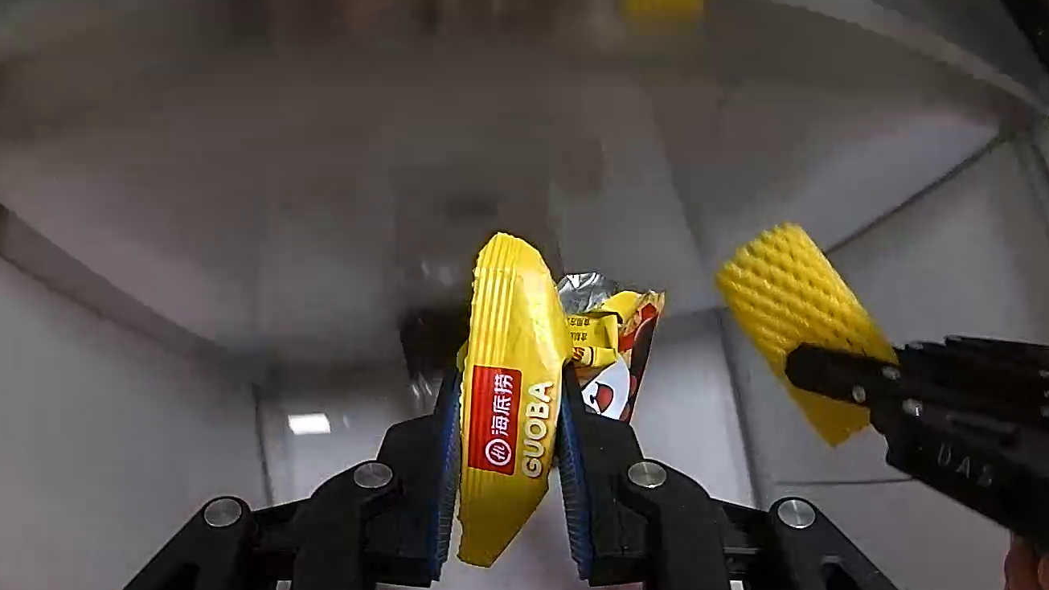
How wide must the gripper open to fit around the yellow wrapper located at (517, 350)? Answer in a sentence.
The physical width of the yellow wrapper located at (517, 350) comes out to 21 mm.

